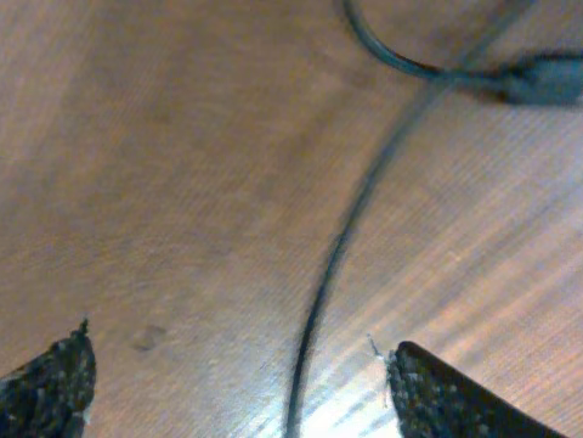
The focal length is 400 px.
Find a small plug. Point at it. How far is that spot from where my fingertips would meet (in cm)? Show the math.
Where the fingertips would meet: pixel (247, 359), depth ~ 9.5 cm
Small plug: pixel (554, 79), depth ~ 10.2 cm
Forward = object depth - fingertip depth = 10.2 - 9.5 = 0.7 cm
Right of the fingertips ~ 8.1 cm
Down from the fingertips ~ -7.0 cm
Total distance = sqrt(forward**2 + right**2 + down**2) = sqrt(0.7**2 + 8.1**2 + (-7.0)**2) = 10.7 cm
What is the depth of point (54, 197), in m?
0.148
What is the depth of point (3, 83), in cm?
14.2
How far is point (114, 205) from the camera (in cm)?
14.3
